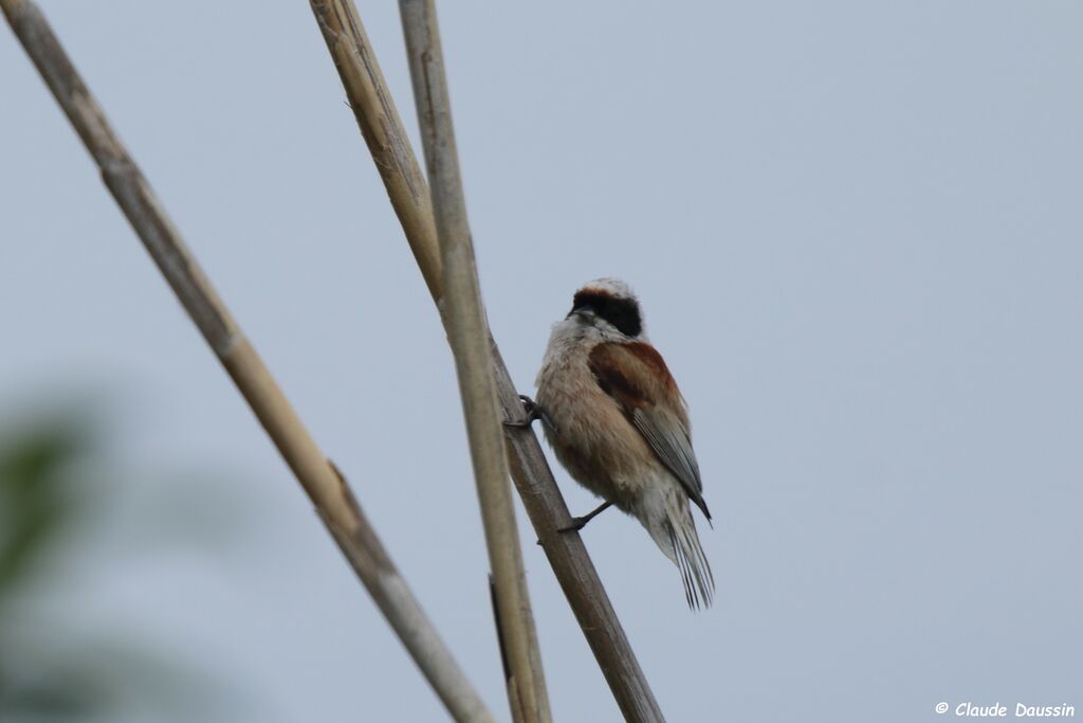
### What's the range from the camera to the surface at (657, 396), in centimeters?
62.1

### how far away is the bird at (624, 425) from the camera in this shot
I need it in centimeters.
60.5

### In this picture, how far from the camera is the surface at (556, 418), in centimeters?
60.2

### Please report how much more distance separates the camera from the surface at (569, 373) than from the surface at (22, 547). I need it in centimeters.
29.5

### what is distance between the bird at (624, 425) and the surface at (556, 418)
I need it in centimeters.
2.0

### How far apart, point to point, are the surface at (569, 373) and the surface at (657, 396), in centimeters?
3.1

